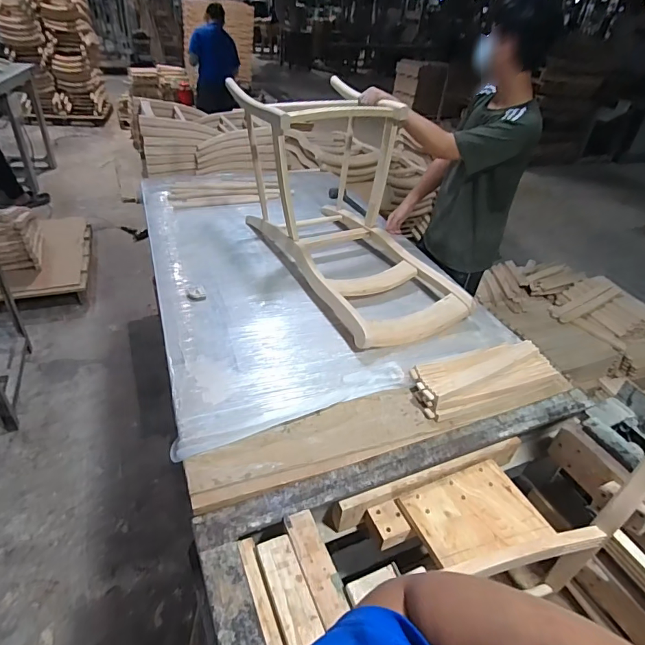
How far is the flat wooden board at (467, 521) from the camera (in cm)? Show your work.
Edge pixels: (398, 499), (555, 533)
Physical size ≈ 30.8 cm
Size in pixels = sqrt((555 - 398)^2 + (533 - 499)^2) = 161 px
Focal length ≈ 440 px
Distance from the camera = focal length * physical size / size in pixels = 440 * 30.8 / 161 = 84.2 cm
